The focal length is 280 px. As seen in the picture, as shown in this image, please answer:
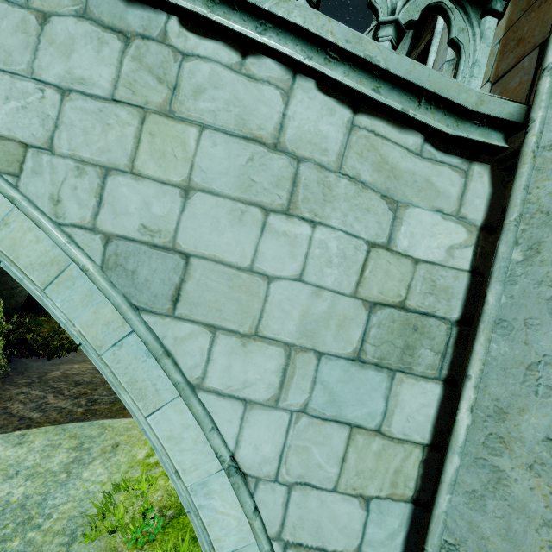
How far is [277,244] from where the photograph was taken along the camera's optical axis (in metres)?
1.84

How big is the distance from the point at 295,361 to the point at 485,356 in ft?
3.52

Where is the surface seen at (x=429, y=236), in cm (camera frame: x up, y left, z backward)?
(27, -104, -187)

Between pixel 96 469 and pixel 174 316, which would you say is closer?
pixel 174 316

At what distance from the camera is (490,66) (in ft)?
7.87

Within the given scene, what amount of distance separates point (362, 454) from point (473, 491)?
2.01 feet

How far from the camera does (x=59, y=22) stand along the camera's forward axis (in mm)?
1792

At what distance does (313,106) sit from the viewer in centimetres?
184

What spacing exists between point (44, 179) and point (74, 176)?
193mm

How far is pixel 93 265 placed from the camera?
1.76m

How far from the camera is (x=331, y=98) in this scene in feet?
6.05

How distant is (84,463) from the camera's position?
18.9ft

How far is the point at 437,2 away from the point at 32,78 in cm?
293

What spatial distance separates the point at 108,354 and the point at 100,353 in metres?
0.05

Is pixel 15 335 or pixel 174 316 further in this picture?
pixel 15 335

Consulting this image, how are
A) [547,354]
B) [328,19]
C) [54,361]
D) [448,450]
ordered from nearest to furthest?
[547,354] < [448,450] < [328,19] < [54,361]

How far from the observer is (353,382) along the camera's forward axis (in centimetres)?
186

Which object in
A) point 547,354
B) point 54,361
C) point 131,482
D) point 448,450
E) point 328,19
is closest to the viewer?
point 547,354

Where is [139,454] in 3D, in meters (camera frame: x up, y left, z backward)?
(-3.93, 3.00, -6.07)

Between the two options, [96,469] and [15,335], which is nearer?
[96,469]

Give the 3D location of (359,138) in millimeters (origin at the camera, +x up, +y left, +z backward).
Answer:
(921, -557, -1849)

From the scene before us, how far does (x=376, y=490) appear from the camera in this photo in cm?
186

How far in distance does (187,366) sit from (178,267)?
2.16 ft
